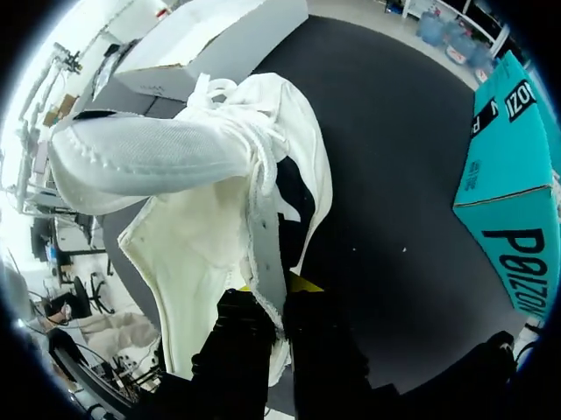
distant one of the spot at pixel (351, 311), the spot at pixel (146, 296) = the spot at pixel (146, 296)
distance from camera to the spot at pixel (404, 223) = 0.173 meters
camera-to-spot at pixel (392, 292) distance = 0.168 meters
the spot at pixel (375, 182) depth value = 0.185 meters
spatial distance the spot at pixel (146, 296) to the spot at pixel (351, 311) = 0.335 meters
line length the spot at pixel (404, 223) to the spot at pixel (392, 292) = 0.080 meters
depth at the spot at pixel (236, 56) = 0.186 meters
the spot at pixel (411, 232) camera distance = 0.170 meters
